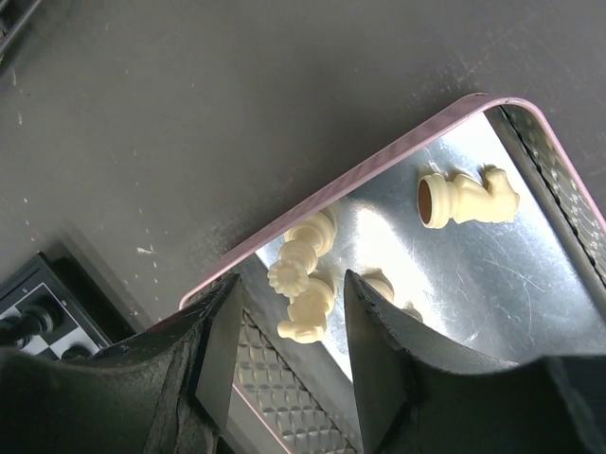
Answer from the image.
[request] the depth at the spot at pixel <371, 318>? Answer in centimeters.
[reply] 9.8 centimeters
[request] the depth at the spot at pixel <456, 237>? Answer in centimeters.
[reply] 18.2 centimeters
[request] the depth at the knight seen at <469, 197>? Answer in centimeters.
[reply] 15.8 centimeters
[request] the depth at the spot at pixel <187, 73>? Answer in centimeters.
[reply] 18.8 centimeters
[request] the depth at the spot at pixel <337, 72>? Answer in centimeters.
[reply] 17.3 centimeters
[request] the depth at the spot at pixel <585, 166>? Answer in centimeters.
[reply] 16.4 centimeters
